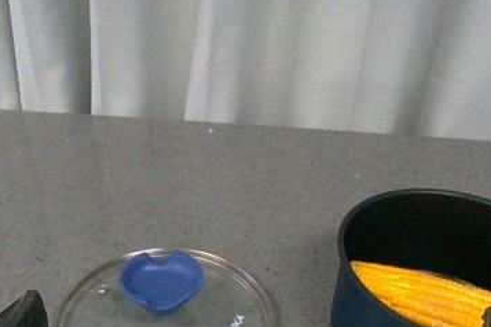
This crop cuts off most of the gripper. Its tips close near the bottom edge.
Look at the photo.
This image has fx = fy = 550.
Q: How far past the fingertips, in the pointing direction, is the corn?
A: 7.8 inches
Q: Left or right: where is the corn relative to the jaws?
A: right
